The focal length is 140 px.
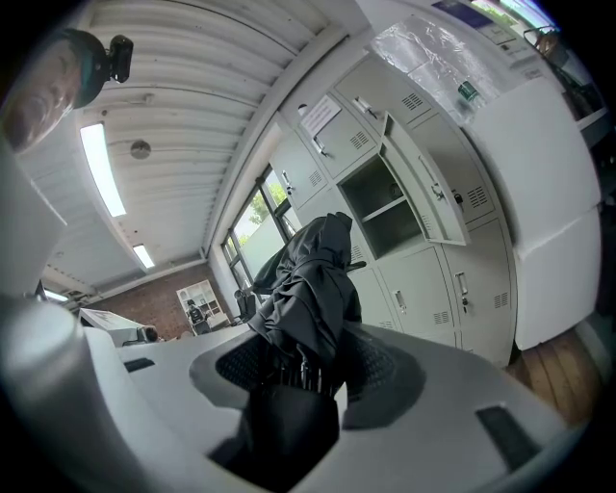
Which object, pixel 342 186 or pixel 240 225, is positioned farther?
pixel 240 225

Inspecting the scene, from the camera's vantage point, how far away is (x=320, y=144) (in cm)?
66.4

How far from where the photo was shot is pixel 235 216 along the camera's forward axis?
2839 millimetres

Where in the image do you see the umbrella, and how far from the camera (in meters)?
[309,298], 0.083 meters

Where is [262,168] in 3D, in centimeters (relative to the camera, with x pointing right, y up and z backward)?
(-68.7, 118.6, -197.7)

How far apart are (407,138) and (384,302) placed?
2.279 feet

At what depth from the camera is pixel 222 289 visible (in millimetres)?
3800

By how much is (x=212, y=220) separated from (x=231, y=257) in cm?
117.5

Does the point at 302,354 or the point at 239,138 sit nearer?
the point at 302,354

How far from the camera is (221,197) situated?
226.2 centimetres

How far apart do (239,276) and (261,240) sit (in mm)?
1686

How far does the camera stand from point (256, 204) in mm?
2365

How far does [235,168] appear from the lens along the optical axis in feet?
5.95

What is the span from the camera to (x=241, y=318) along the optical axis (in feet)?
7.95

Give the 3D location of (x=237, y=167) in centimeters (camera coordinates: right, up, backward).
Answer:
(-101.5, 116.1, -181.2)

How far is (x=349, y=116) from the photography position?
0.53 m

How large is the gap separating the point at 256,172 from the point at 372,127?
6.326 feet

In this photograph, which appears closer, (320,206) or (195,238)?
(320,206)
